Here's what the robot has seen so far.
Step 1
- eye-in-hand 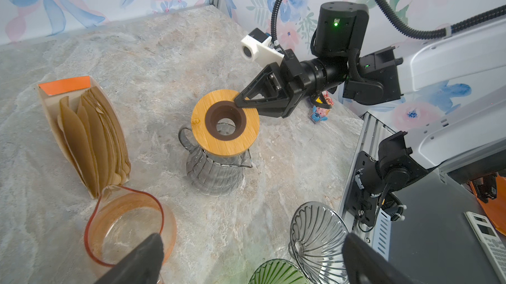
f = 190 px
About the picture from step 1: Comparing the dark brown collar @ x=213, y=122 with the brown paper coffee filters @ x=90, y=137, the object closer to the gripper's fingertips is the dark brown collar.
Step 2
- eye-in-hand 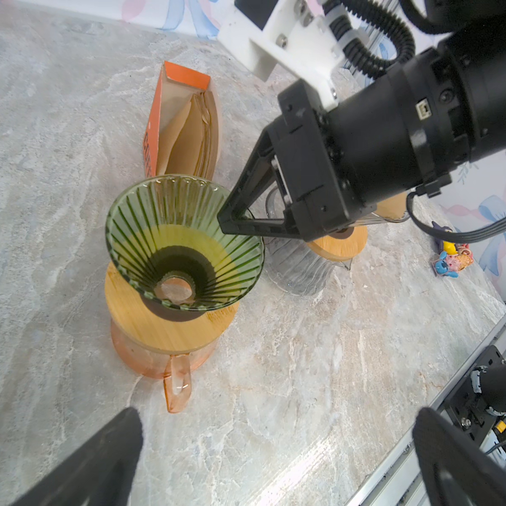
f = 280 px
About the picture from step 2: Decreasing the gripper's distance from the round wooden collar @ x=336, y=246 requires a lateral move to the right.
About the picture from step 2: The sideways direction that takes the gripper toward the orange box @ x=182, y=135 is left.
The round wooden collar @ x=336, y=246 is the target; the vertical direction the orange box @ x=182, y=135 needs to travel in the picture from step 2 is down.
